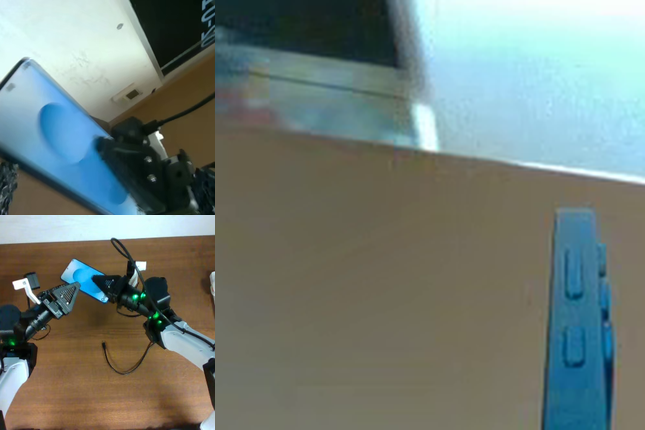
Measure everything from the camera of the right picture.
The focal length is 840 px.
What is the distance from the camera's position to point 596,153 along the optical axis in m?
0.84

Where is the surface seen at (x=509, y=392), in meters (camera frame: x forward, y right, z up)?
(0.795, 0.076, -0.169)

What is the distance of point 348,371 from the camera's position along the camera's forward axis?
80.9 centimetres

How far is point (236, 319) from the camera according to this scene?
32.70 inches

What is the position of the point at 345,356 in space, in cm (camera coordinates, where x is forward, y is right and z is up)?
(81.3, -7.7, -13.4)

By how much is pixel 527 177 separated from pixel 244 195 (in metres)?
0.28

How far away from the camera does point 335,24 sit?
92.0 centimetres

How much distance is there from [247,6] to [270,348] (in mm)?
364

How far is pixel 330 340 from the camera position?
81.9 centimetres

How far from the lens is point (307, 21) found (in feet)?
3.08

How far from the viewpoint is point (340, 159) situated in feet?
2.87

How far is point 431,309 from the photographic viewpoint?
32.40 inches

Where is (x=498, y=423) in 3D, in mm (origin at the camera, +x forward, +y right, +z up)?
(787, 65, -198)

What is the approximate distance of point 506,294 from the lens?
82.4 centimetres
